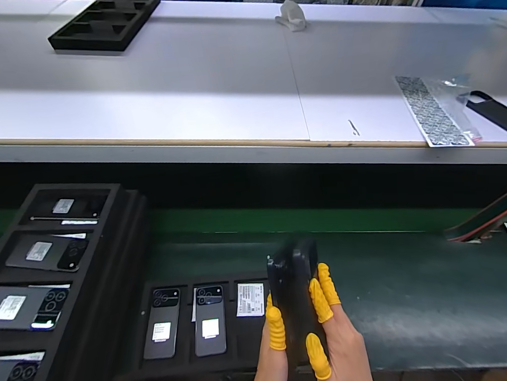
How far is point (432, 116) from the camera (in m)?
0.593
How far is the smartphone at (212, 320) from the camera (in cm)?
62.7
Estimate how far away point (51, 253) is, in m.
0.519
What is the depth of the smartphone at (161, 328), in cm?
61.2
